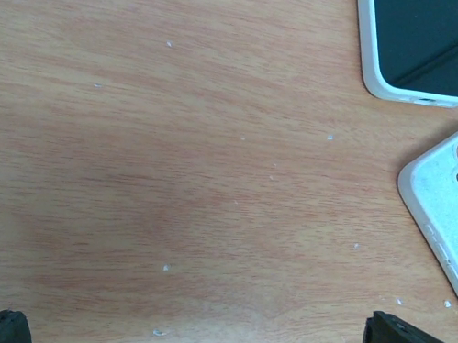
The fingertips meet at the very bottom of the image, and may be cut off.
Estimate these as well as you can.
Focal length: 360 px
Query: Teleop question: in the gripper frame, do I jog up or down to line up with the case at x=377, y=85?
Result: up
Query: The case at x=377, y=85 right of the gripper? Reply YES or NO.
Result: YES
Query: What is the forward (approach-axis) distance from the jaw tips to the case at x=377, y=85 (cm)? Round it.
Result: 14 cm
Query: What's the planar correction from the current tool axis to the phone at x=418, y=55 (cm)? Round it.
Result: 13 cm to the right, 6 cm up
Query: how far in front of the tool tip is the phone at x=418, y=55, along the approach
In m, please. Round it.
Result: 0.16 m
